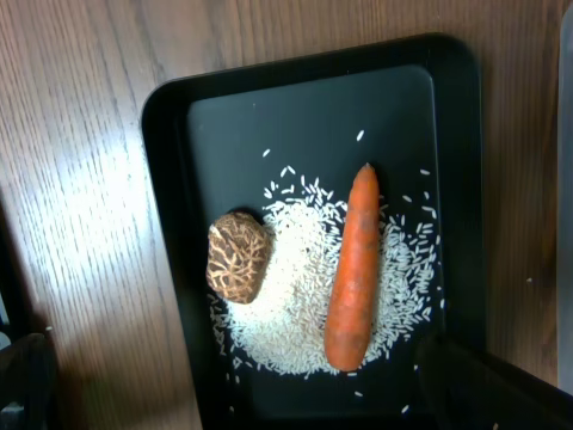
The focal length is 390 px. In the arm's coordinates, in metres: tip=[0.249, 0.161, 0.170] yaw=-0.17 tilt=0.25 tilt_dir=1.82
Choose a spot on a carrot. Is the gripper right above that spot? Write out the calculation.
Carrot: at (349, 314)
Where the gripper would land: (263, 208)
Error right in the image ≈ 0.058 m
Error up in the image ≈ -0.064 m
Image right, in the arm's axes = (cos(yaw), sin(yaw)) = (cos(-0.17), sin(-0.17)) = (0.986, -0.169)
Image up, in the arm's axes = (-sin(yaw), cos(yaw)) = (0.169, 0.986)
Move = error right · image right + error up · image up = 0.058 · (0.986, -0.169) + (-0.064) · (0.169, 0.986) = (0.046, -0.073) m
Target = tip + move = (0.249, 0.161) + (0.046, -0.073) = (0.295, 0.088) m
Distance to move = √(0.046² + (-0.073)²) = 0.086 m
Lined up (within 0.02 m)? 0.086 ≥ 0.02, so no
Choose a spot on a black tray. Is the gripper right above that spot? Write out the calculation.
Black tray: at (394, 90)
Where the gripper would land: (263, 208)
Error right in the image ≈ 0.079 m
Error up in the image ≈ 0.077 m
Image right, in the arm's axes = (cos(yaw), sin(yaw)) = (cos(-0.17), sin(-0.17)) = (0.986, -0.169)
Image up, in the arm's axes = (-sin(yaw), cos(yaw)) = (0.169, 0.986)
Move = error right · image right + error up · image up = 0.079 · (0.986, -0.169) + 0.077 · (0.169, 0.986) = (0.091, 0.063) m
Target = tip + move = (0.249, 0.161) + (0.091, 0.063) = (0.340, 0.224) m
Distance to move = √(0.091² + 0.063²) = 0.111 m
Lined up (within 0.02 m)? 0.111 ≥ 0.02, so no
